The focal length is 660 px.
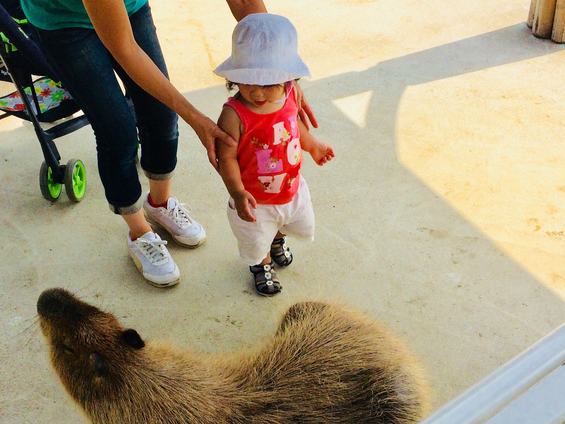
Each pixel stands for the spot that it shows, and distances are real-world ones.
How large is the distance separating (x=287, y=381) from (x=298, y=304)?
0.43m

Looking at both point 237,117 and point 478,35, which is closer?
point 237,117

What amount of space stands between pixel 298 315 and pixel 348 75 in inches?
98.4

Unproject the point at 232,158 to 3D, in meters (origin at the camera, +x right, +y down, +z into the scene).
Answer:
(-0.18, -0.19, 2.41)

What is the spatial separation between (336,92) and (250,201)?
2112 millimetres

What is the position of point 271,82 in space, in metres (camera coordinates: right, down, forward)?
(-0.04, -0.44, 2.27)

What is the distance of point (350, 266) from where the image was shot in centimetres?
305

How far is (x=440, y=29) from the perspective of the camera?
16.5ft

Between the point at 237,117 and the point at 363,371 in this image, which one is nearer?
the point at 363,371

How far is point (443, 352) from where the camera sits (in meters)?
2.60

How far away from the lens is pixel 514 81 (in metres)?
4.38

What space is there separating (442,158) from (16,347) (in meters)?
2.40

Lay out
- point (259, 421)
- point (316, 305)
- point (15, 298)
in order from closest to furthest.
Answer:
point (259, 421) → point (316, 305) → point (15, 298)

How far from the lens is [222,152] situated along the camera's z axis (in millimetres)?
2396

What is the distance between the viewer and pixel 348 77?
14.7 ft

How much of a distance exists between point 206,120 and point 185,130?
6.09 feet

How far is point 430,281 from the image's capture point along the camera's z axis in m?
2.94

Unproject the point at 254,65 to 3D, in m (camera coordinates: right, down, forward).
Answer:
(-0.10, -0.49, 2.27)

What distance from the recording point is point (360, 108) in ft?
13.6

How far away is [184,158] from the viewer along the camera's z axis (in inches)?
151

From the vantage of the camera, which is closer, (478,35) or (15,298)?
(15,298)

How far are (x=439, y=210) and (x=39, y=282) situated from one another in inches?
77.1

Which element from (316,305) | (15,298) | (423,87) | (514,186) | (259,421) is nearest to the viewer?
(259,421)
